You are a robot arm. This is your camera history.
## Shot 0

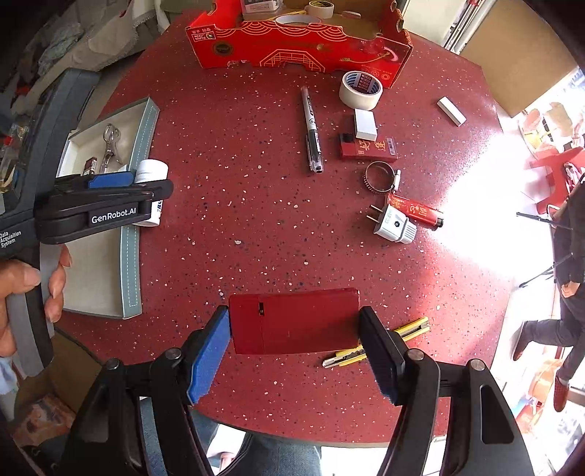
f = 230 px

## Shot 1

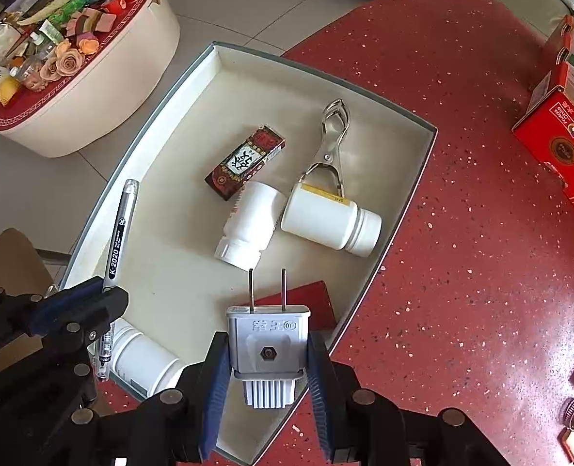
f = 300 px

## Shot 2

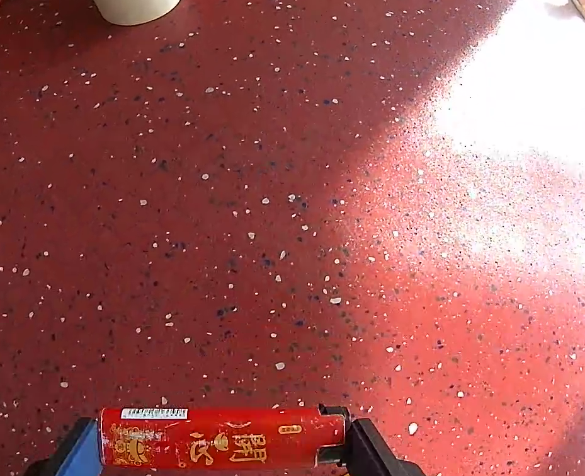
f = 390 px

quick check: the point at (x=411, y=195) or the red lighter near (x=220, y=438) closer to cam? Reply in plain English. Looking at the point at (x=411, y=195) and the red lighter near (x=220, y=438), the camera sits closer to the red lighter near (x=220, y=438).
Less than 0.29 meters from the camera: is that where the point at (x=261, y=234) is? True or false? True
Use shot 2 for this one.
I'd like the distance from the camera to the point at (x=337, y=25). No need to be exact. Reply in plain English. From the lens, the point at (x=337, y=25) is about 0.20 meters away.
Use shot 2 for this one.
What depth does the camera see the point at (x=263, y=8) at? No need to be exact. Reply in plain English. The scene depth at the point at (x=263, y=8) is 0.20 meters.
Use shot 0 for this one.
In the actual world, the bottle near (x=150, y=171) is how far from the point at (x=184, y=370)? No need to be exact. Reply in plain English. As the crow flies, the bottle near (x=150, y=171) to the point at (x=184, y=370) is 0.21 meters.
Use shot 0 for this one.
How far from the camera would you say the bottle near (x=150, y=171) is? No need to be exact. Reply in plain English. The scene depth at the bottle near (x=150, y=171) is 0.20 meters.
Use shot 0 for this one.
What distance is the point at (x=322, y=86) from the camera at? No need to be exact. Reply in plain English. The distance between the lens and the point at (x=322, y=86) is 0.24 meters.
